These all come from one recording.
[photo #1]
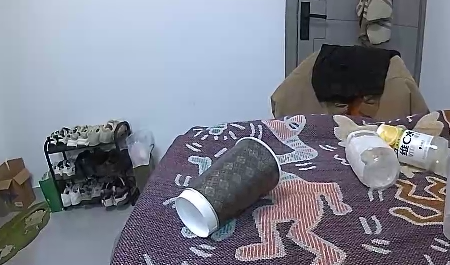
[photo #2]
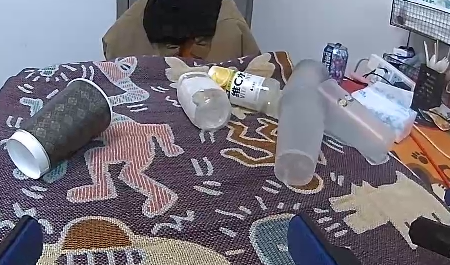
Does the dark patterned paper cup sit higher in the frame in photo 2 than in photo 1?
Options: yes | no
yes
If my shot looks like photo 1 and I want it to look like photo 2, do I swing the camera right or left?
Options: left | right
right
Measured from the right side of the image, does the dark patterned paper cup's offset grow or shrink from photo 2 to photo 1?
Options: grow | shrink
shrink
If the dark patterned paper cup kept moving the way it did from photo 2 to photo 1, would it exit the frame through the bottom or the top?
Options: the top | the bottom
the bottom
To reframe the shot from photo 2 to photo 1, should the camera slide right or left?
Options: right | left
left
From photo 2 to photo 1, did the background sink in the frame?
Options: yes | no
yes
